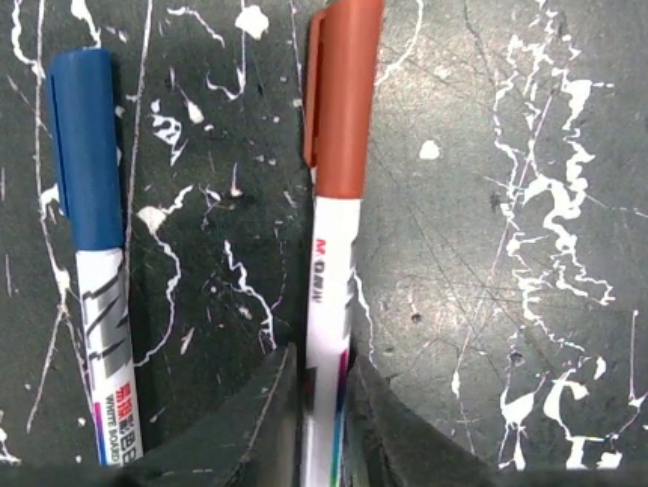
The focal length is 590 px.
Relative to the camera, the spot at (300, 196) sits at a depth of 14.0 cm.
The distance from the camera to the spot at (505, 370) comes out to 15.4 cm.
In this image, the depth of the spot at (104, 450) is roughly 14.1 cm.
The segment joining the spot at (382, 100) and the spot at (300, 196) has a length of 2.9 cm.
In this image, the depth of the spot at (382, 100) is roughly 13.7 cm.
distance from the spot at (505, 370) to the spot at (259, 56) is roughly 9.9 cm
